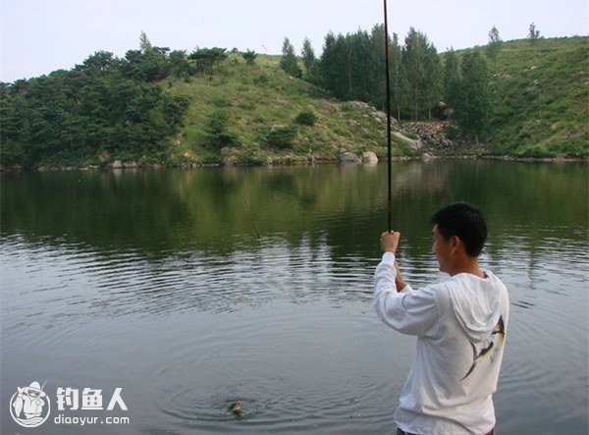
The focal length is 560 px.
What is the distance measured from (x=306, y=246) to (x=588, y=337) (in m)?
10.6

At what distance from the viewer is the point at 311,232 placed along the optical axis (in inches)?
904

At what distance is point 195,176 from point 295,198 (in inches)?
982

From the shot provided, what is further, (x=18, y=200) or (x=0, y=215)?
(x=18, y=200)

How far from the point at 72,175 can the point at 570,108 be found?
210ft

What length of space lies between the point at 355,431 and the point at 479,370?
15.9 feet

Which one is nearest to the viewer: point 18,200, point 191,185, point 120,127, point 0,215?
point 0,215

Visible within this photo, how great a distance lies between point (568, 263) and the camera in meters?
16.7

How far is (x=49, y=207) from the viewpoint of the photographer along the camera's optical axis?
112 feet

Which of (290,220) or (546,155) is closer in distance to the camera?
(290,220)

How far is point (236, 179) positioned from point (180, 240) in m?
29.7

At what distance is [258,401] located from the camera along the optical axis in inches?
340

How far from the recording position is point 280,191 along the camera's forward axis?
38719mm

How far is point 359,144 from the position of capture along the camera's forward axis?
78312mm

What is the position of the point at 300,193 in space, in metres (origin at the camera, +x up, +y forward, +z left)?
(1.55, 37.03, -0.42)

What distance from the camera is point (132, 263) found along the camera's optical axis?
59.7 feet

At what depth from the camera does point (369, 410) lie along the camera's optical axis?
8258 millimetres

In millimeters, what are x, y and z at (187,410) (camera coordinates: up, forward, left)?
(-2866, 8344, 1593)

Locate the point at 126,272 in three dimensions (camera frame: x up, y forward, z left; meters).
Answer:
(-1.66, 17.05, 5.10)

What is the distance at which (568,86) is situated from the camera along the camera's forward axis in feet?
259

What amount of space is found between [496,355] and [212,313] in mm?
10152

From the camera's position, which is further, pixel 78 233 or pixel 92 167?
pixel 92 167

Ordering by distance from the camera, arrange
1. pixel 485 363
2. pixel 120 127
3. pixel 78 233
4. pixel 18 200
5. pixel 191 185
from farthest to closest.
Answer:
pixel 120 127 > pixel 191 185 > pixel 18 200 > pixel 78 233 > pixel 485 363
